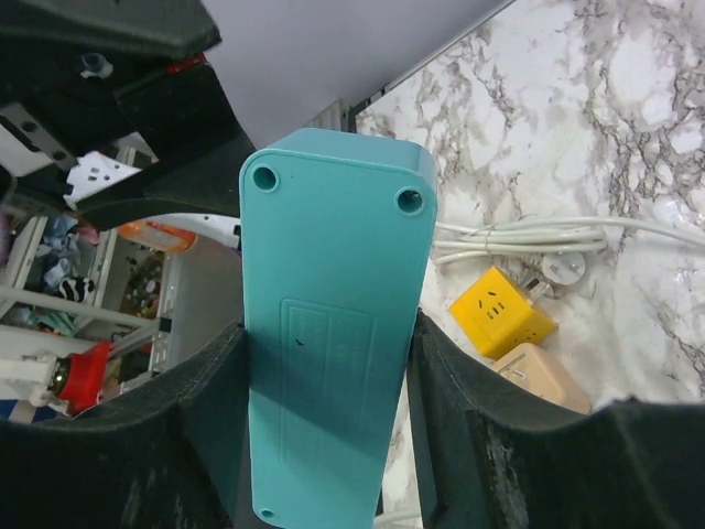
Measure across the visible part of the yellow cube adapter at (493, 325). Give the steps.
Actual span ≈ 6.0 cm
Endpoints: (474, 344), (525, 296)
Span in the image = √((525 − 474)² + (344 − 296)²) = 70 px
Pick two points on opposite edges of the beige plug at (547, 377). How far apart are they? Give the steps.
Actual span ≈ 7.5 cm
Endpoints: (507, 355), (589, 400)
Span in the image = √((589 − 507)² + (400 − 355)²) = 94 px
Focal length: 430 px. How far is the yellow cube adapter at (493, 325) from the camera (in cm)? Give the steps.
Distance from the camera = focal length × actual span ÷ span in the image = 430 × 6.0 ÷ 70 = 36.9 cm
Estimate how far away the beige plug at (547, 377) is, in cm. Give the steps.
Distance from the camera = focal length × actual span ÷ span in the image = 430 × 7.5 ÷ 94 = 34.3 cm
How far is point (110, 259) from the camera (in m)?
2.043
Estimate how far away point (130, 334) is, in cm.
101.9
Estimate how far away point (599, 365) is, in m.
0.355
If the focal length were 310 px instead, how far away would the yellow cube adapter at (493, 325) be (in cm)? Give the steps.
Distance from the camera = focal length × actual span ÷ span in the image = 310 × 6.0 ÷ 70 = 26.6 cm
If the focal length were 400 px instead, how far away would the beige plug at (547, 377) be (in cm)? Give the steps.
Distance from the camera = focal length × actual span ÷ span in the image = 400 × 7.5 ÷ 94 = 31.9 cm
